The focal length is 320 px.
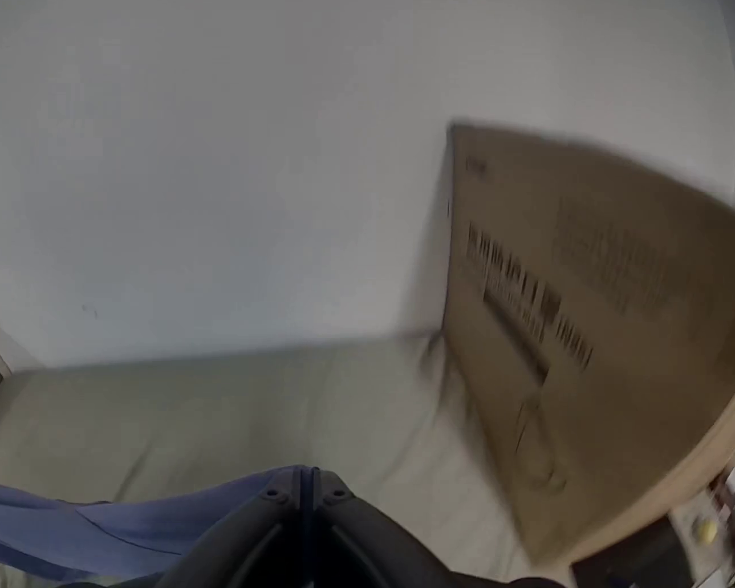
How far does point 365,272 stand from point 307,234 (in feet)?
0.52

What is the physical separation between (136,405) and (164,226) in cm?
40.2

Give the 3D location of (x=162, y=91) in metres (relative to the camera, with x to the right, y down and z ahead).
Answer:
(-0.361, -0.407, 0.463)

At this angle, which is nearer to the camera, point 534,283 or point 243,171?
point 534,283

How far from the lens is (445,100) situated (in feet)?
1.90

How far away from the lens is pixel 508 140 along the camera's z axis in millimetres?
390

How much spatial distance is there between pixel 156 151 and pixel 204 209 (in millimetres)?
160

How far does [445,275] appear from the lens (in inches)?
29.95

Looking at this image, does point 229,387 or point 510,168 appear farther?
point 229,387

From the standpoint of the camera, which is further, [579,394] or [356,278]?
[356,278]

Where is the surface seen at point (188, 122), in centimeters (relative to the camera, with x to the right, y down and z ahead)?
(-32.1, -34.3, 50.8)

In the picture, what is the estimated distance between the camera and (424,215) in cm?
69.9

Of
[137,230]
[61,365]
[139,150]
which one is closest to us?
[139,150]

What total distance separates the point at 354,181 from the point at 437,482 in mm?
564

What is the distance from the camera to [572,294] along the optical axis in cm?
31.2

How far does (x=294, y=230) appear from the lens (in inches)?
26.06

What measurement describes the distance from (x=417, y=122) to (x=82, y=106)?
68.0 cm

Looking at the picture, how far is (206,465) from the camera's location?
1.463 feet

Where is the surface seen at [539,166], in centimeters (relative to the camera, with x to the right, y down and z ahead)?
(20.5, -15.2, 33.9)

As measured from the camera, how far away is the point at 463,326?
621 mm

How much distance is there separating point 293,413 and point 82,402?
54.8 centimetres

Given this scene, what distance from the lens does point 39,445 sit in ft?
1.35

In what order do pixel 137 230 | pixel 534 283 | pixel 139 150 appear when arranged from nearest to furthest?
1. pixel 534 283
2. pixel 139 150
3. pixel 137 230
